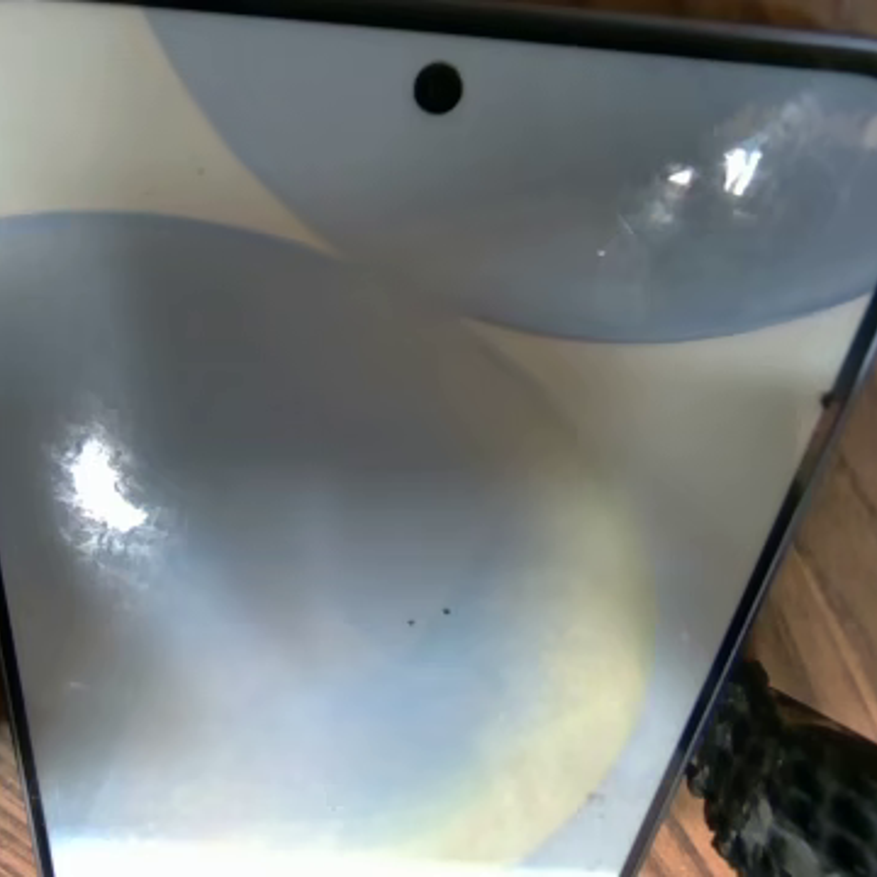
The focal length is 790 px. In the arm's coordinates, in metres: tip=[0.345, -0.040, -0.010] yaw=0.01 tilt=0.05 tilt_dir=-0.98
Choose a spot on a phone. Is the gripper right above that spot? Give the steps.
Phone: at (393, 417)
Going straight down, the gripper lands at: (338, 719)
Offset right in the picture ~ 0.004 m
Offset up in the picture ~ 0.044 m
Picture right, in the arm's axes = (cos(yaw), sin(yaw)) = (cos(0.01), sin(0.01)) = (1.000, 0.010)
Picture up, in the arm's axes = (-sin(yaw), cos(yaw)) = (-0.010, 1.000)
Move = offset right * picture right + offset up * picture up = 0.004 * (1.000, 0.010) + 0.044 * (-0.010, 1.000) = (0.004, 0.044) m
Target = tip + move = (0.345, -0.040) + (0.004, 0.044) = (0.349, 0.004) m
Distance to move = sqrt(0.004**2 + 0.044**2) = 0.044 m
Lined up (within 0.02 m)? 0.044 >= 0.02, so no
